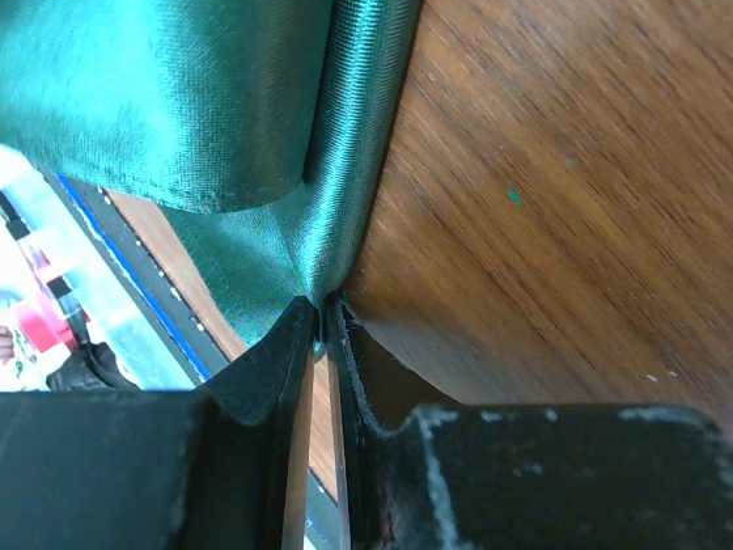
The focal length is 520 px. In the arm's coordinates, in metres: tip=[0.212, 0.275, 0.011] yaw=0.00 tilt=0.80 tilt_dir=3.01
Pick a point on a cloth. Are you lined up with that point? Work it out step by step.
Cloth: at (207, 68)
Where the gripper would land, going straight down: (329, 298)
Error right in the picture ≈ 0.000 m
Error up in the picture ≈ 0.080 m
Picture right, in the arm's axes = (cos(yaw), sin(yaw)) = (cos(0.00), sin(0.00)) = (1.000, 0.000)
Picture up, in the arm's axes = (-sin(yaw), cos(yaw)) = (0.000, 1.000)
Move = error right · picture right + error up · picture up = 0.000 · (1.000, 0.000) + 0.080 · (0.000, 1.000) = (0.000, 0.080) m
New position = tip + move = (0.212, 0.275) + (0.000, 0.080) = (0.212, 0.355) m
Length of the move = √(0.000² + 0.080²) = 0.080 m
Lined up (within 0.02 m)? 0.080 ≥ 0.02, so no
